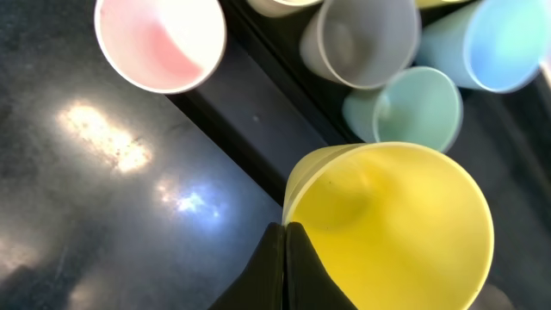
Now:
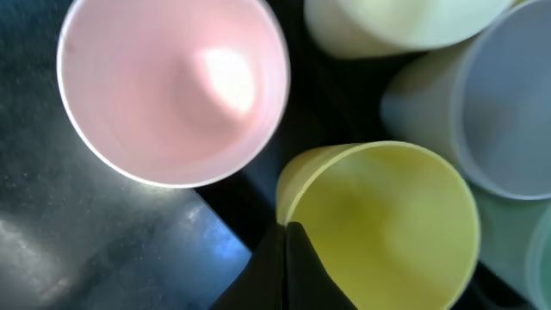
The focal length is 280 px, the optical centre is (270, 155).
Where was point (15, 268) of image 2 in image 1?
[53, 180]
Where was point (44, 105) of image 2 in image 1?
[58, 60]
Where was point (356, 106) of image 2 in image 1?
[283, 50]
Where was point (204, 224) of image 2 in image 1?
[184, 140]
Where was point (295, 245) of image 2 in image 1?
on the gripper
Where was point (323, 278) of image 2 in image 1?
on the gripper
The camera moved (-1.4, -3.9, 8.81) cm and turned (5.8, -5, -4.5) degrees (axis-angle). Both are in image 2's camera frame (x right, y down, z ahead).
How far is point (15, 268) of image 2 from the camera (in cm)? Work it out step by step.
Same point in image 1: (53, 180)
Lens distortion: small
With the camera's turn undone = (53, 180) rotated by (-5.8, 5, 4.5) degrees = (85, 191)
Disparity in y = 191 - 268 = -77 px
Pixels from centre = 191 - 155 = 36 px
Depth = (focal length * move down - pixels from centre * move ahead) / disparity = (280 * (-3.9) - 36 * 8.81) / (-77) = (-1092 - 317.16) / (-77) = -1409.16 / (-77) = 18.3 cm
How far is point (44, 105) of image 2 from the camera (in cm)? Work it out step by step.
Same point in image 1: (58, 60)
Lens distortion: small
With the camera's turn undone = (58, 60) rotated by (-5.8, 5, 4.5) degrees = (106, 81)
Disparity in x = 106 - 44 = 62 px
Pixels from centre = 106 - 270 = -164 px
Depth = (focal length * move right - pixels from centre * move ahead) / disparity = (280 * (-1.4) - (-164) * 8.81) / 62 = (-392 - (-1444.84)) / 62 = 1052.84 / 62 = 17.0 cm
